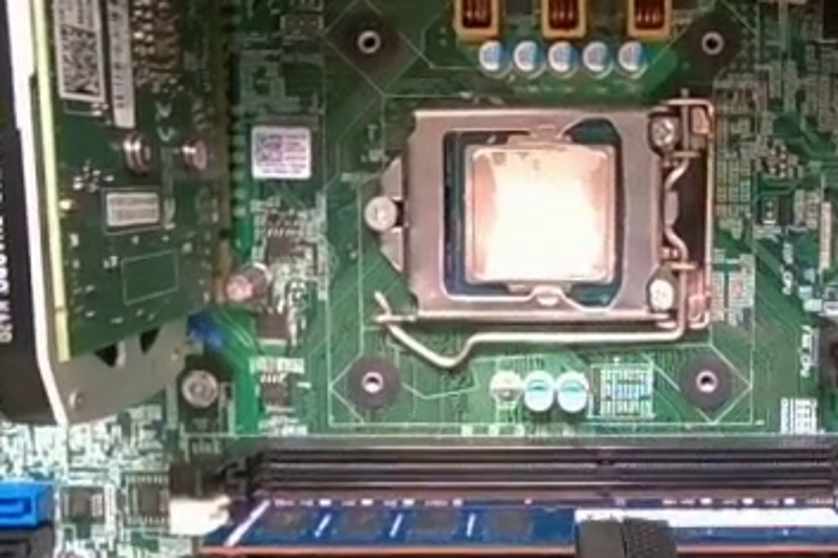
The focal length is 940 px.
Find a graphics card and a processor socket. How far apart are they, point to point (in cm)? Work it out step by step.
Graphics card: at (46, 46), depth ≈ 13.4 cm
Processor socket: at (540, 212), depth ≈ 20.4 cm
Difference across the image ≈ 7.4 cm
Depth difference = 20.4 - 13.4 = 7.0 cm
Total distance = sqrt(difference across the image^2 + depth difference^2) = sqrt(7.4^2 + 7.0^2) = 10.2 cm
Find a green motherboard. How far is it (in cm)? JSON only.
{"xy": [803, 162], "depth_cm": 20.9}
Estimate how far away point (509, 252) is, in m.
0.205
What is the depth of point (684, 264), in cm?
20.5
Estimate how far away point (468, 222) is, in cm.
20.4
